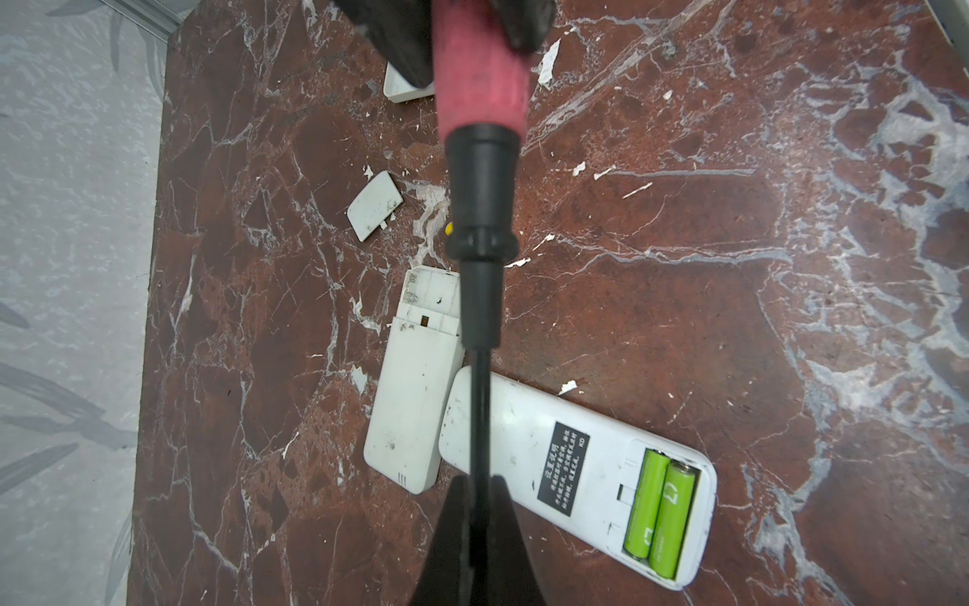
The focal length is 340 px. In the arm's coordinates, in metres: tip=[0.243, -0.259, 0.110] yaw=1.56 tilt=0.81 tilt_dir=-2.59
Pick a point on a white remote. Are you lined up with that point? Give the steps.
White remote: at (524, 430)
Spot straight below the gripper: (563, 444)
Gap right in the picture ≈ -0.021 m
Gap up in the picture ≈ 0.006 m
Picture right, in the arm's axes = (cos(yaw), sin(yaw)) = (cos(1.56), sin(1.56)) = (0.011, 1.000)
Picture up, in the arm's axes = (-sin(yaw), cos(yaw)) = (-1.000, 0.011)
Move = gap right * picture right + gap up * picture up = -0.021 * (0.011, 1.000) + 0.006 * (-1.000, 0.011) = (-0.006, -0.021) m
New position = tip + move = (0.243, -0.259) + (-0.006, -0.021) = (0.237, -0.280) m
Distance to move = sqrt((-0.006)^2 + (-0.021)^2) = 0.022 m
Lined up (within 0.02 m)? 0.022 >= 0.02, so no
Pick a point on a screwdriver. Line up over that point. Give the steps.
Screwdriver: at (483, 173)
Spot straight below the gripper: (563, 444)
Gap right in the picture ≈ 0.020 m (as if seen from straight overhead; perspective puts the point's pixel left of the landing spot)
Gap up in the picture ≈ 0.068 m
Picture right, in the arm's axes = (cos(yaw), sin(yaw)) = (cos(1.56), sin(1.56)) = (0.011, 1.000)
Picture up, in the arm's axes = (-sin(yaw), cos(yaw)) = (-1.000, 0.011)
Move = gap right * picture right + gap up * picture up = 0.020 * (0.011, 1.000) + 0.068 * (-1.000, 0.011) = (-0.068, 0.021) m
New position = tip + move = (0.243, -0.259) + (-0.068, 0.021) = (0.175, -0.238) m
Distance to move = sqrt((-0.068)^2 + 0.021^2) = 0.071 m
Lined up before the move (within 0.02 m)? 0.071 >= 0.02, so no
